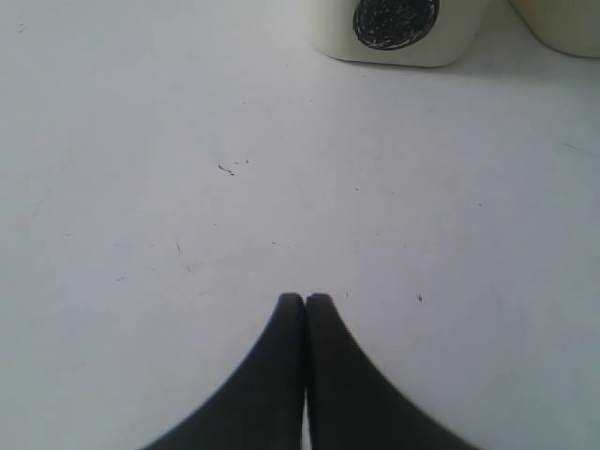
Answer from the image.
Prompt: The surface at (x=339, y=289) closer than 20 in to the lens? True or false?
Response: true

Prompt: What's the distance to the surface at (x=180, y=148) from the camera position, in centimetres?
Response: 28.7 cm

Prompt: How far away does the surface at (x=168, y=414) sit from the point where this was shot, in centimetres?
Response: 17.9 cm

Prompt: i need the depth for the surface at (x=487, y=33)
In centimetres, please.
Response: 45.0 cm

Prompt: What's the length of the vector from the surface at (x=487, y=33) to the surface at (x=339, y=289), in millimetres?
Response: 346 mm

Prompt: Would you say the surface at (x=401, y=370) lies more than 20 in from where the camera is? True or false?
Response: false

